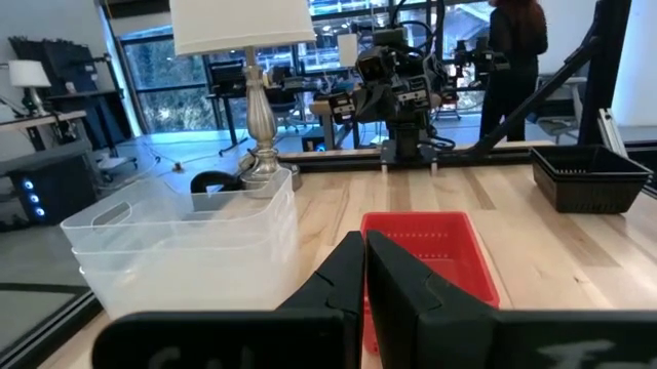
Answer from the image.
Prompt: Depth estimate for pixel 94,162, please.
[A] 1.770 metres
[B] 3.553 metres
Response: [B] 3.553 metres

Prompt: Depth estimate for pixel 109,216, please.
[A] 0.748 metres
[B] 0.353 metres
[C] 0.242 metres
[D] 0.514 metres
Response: [B] 0.353 metres

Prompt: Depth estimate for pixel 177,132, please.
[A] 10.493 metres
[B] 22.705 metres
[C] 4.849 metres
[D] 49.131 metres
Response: [C] 4.849 metres

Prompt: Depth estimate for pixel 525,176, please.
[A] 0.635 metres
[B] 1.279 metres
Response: [A] 0.635 metres

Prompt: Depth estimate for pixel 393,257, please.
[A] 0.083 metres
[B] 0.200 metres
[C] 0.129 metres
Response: [A] 0.083 metres

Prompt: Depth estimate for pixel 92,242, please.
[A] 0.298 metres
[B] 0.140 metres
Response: [A] 0.298 metres

